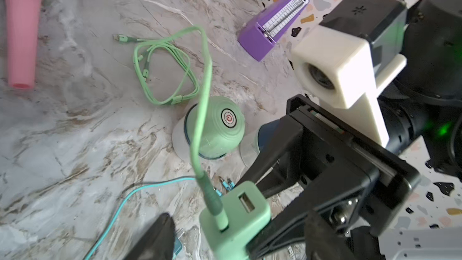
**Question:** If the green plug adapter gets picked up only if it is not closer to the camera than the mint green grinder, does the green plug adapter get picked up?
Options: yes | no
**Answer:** no

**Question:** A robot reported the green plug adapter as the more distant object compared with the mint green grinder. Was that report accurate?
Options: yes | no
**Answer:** no

